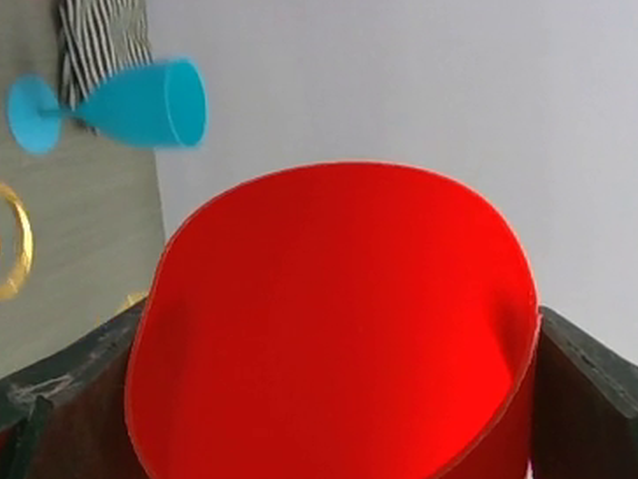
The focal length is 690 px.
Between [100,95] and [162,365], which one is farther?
[100,95]

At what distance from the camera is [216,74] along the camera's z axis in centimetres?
91.2

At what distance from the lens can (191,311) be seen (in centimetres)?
13.5

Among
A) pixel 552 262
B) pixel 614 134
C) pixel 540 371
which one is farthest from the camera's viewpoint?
pixel 552 262

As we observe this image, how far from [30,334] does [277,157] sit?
1.264 feet

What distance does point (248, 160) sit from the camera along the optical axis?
0.929m

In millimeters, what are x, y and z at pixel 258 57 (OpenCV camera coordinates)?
(-78, -237, 890)

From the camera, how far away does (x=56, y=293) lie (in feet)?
2.333

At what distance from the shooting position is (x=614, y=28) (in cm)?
76.4

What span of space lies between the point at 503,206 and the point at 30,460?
818mm

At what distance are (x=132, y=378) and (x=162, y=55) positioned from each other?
0.878 metres

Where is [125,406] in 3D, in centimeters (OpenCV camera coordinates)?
(-3.0, 2.6, 10.8)

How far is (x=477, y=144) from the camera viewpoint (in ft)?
2.755

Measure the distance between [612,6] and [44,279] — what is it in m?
0.683

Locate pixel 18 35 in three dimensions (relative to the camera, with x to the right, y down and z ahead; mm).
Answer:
(-285, -193, 658)

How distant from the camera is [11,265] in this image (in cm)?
65.0

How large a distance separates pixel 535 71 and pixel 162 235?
0.515 meters

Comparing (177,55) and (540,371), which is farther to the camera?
(177,55)

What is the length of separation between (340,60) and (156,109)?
32.8 centimetres

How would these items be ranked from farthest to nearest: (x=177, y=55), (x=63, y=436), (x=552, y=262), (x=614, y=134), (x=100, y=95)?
1. (x=177, y=55)
2. (x=552, y=262)
3. (x=614, y=134)
4. (x=100, y=95)
5. (x=63, y=436)

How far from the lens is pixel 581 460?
0.097 m

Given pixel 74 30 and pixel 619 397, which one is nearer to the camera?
pixel 619 397

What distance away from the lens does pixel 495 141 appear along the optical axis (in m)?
0.833
